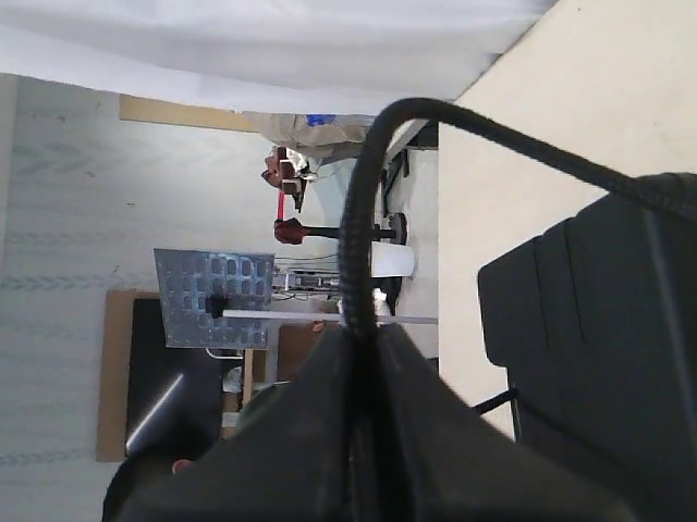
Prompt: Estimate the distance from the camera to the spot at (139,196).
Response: The spot at (139,196) is at a depth of 16.1 feet.

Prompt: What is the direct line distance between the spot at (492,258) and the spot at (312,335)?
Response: Measured in 3D, the distance from the spot at (492,258) to the spot at (312,335) is 15.5 feet.

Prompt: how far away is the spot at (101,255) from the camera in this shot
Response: The distance from the camera to the spot at (101,255) is 15.8 feet.

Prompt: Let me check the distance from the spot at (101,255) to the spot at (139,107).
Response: Measured in 3D, the distance from the spot at (101,255) to the spot at (139,107) is 4.6 feet.

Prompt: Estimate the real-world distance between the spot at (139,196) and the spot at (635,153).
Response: The distance separating the spot at (139,196) and the spot at (635,153) is roughly 16.5 feet.

